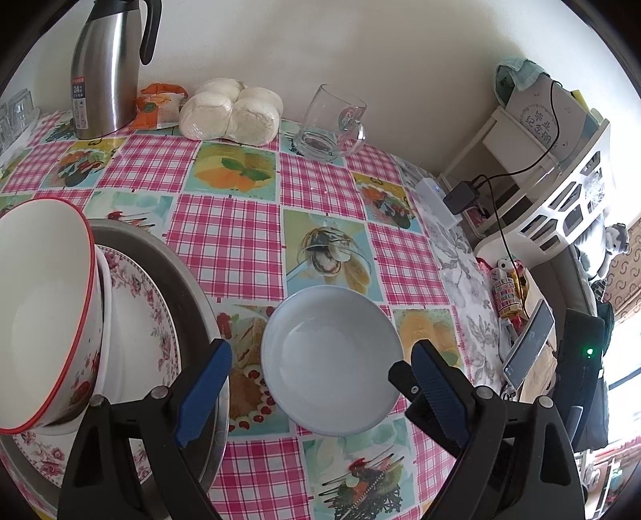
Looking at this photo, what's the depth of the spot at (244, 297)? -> ~217 millimeters
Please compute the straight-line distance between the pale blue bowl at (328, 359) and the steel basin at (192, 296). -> ~117 millimeters
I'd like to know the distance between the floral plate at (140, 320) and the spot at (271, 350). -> ~99 millimeters
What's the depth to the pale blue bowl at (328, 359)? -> ~195 millimeters
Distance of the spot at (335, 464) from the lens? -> ~170 millimeters
